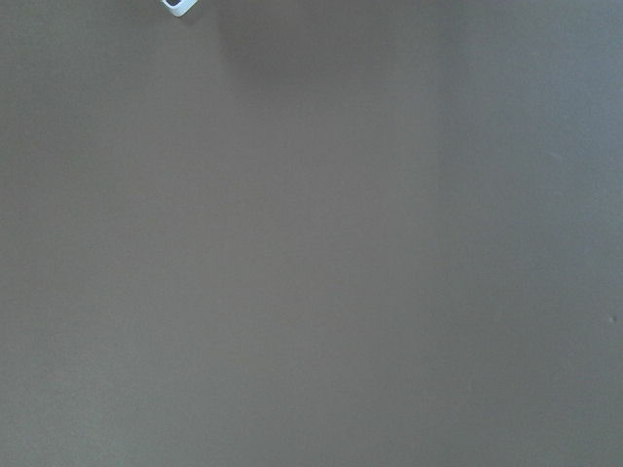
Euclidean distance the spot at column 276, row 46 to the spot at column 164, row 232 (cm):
16.0
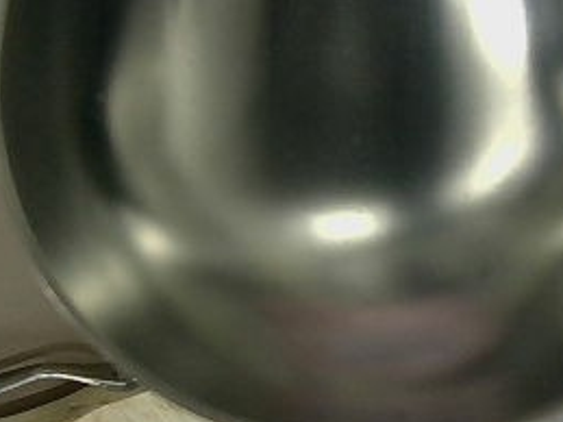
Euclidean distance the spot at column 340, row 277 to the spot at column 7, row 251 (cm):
27.2
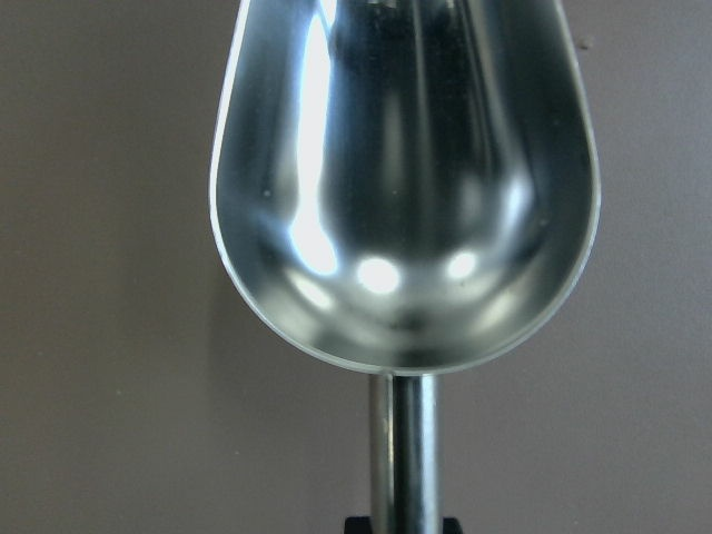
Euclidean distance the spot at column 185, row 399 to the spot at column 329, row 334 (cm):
12.7
